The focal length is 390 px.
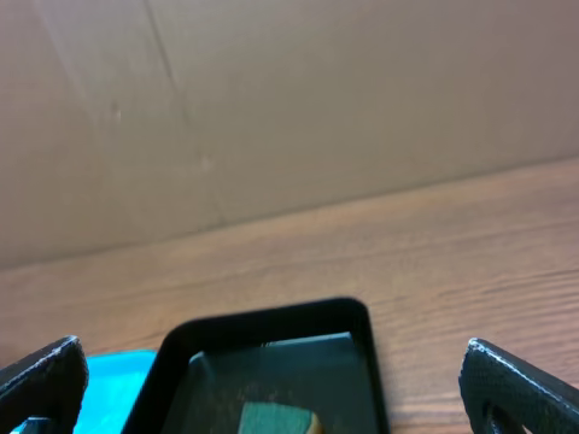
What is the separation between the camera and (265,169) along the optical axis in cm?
61.7

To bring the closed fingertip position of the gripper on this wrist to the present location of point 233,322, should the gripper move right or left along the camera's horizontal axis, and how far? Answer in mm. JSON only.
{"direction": "left", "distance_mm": 49}

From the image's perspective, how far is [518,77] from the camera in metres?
0.539

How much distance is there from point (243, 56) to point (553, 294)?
45.6 cm

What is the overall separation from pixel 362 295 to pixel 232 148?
314mm

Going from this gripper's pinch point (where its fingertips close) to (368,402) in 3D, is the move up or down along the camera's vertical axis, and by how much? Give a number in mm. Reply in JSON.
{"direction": "down", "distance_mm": 104}

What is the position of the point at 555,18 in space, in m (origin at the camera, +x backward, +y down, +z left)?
(-0.504, -0.251, -0.335)

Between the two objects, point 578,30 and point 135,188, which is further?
point 135,188

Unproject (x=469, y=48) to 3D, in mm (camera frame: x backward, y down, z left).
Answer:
(-525, -223, -238)

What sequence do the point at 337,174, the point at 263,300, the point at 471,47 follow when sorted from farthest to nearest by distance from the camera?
1. the point at 337,174
2. the point at 471,47
3. the point at 263,300

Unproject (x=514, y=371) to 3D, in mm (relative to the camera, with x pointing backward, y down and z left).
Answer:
(-76, 30, -43)

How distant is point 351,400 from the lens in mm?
298

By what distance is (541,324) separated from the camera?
1.069ft

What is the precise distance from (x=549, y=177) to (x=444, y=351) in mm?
357

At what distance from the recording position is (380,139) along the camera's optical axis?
58.7 centimetres

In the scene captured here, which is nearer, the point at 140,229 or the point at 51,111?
the point at 51,111

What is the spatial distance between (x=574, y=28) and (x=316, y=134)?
35.1 centimetres

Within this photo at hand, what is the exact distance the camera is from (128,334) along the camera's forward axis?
447 millimetres

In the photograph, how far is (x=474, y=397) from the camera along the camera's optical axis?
90mm

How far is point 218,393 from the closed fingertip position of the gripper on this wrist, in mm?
273

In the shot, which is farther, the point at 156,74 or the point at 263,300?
the point at 156,74

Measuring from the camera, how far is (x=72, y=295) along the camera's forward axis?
570 millimetres

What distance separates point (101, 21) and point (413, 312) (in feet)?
1.764

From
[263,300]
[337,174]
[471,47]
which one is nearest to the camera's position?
[263,300]

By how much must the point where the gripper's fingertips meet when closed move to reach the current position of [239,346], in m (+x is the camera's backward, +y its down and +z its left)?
(-0.280, 0.090, 0.044)

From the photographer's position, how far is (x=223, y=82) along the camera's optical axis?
1.824ft

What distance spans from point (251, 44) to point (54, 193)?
42.1 cm
